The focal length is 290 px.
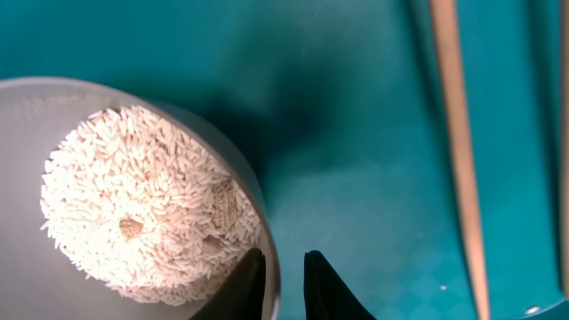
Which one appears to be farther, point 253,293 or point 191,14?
point 191,14

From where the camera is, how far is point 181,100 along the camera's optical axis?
119 millimetres

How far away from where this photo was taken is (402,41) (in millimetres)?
106

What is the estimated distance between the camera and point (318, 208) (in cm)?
13.0

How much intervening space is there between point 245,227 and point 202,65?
0.067 metres

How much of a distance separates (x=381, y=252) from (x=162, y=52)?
129mm

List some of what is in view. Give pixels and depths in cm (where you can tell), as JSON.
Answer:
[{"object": "white bowl", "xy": [36, 107]}, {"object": "teal tray", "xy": [372, 179], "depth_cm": 12.3}]

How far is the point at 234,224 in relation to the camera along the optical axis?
0.116 m

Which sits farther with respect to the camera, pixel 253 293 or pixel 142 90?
pixel 142 90

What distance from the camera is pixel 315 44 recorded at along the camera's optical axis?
0.356ft

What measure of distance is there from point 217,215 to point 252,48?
2.63 inches

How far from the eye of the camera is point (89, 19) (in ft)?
0.368

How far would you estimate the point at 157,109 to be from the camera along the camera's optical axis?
109 millimetres

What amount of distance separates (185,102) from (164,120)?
0.013 meters

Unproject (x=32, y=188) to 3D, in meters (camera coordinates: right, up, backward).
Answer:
(-0.100, -0.011, -0.113)

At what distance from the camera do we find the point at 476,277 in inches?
5.11

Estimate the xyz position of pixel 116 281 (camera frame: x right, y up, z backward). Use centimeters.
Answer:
(-7.4, -5.2, -12.5)
